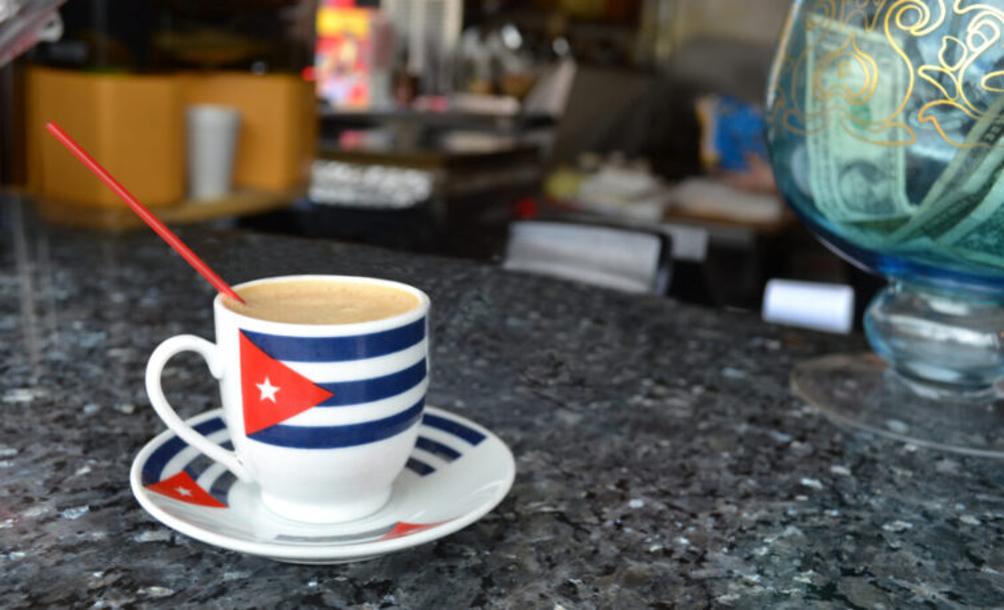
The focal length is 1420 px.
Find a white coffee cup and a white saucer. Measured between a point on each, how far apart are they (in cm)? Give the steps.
White coffee cup: at (333, 396), depth ≈ 47.3 cm
White saucer: at (404, 521), depth ≈ 49.3 cm
Offset across the image ≈ 5.0 cm
Depth offset = 49.3 - 47.3 = 2.0 cm
Straight-line distance = √(offset across the image² + depth offset²) = √(5.0² + 2.0²) = 5.4 cm
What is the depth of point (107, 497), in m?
0.526
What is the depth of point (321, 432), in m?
0.476
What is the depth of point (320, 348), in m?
0.467
